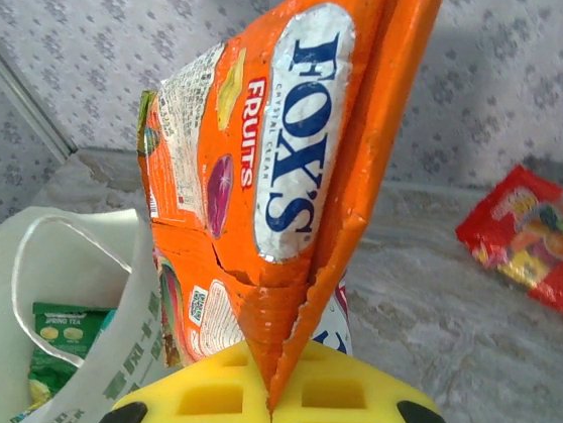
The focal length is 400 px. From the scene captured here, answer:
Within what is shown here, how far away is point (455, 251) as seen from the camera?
54.4 cm

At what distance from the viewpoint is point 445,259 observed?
1.770 ft

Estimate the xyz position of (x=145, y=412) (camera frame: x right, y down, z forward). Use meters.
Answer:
(-0.021, 0.031, 0.060)

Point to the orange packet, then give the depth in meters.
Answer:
(275, 190), 0.064 meters

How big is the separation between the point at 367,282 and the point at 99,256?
13.37 inches

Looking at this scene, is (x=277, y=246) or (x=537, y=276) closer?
(x=277, y=246)

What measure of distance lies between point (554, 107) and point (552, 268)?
0.20m

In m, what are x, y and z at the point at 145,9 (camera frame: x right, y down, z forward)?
(-0.195, -0.290, 0.554)

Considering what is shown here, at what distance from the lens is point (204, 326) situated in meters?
0.12

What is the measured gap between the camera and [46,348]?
1.241 ft

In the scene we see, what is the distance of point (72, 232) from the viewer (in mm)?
381

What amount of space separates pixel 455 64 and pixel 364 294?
31.0 centimetres

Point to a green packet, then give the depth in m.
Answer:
(59, 335), 0.390 m

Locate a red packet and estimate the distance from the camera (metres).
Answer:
(533, 240), 0.468 metres

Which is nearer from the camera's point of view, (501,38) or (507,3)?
(507,3)

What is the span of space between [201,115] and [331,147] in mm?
48

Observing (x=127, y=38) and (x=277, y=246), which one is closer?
(x=277, y=246)

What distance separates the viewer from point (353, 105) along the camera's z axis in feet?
0.20

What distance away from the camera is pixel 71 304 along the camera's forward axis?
1.402 ft

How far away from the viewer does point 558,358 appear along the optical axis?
1.448 ft
